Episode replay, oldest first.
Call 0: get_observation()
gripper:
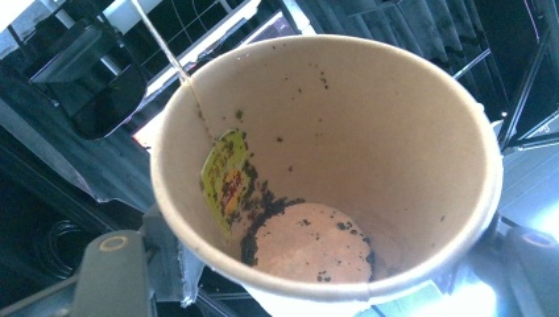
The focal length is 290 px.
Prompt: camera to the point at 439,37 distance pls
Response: 213 cm

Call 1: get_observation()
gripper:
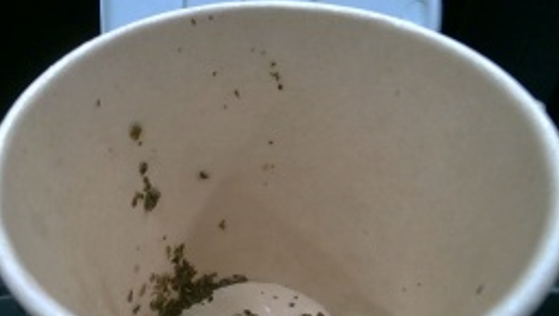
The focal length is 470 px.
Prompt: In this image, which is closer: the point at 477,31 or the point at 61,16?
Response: the point at 61,16

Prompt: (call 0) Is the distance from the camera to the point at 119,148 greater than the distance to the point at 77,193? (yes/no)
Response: yes

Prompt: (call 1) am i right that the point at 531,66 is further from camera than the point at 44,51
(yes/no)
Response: yes

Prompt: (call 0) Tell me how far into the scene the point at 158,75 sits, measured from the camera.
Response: 141 cm

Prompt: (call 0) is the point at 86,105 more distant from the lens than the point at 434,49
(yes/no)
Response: no

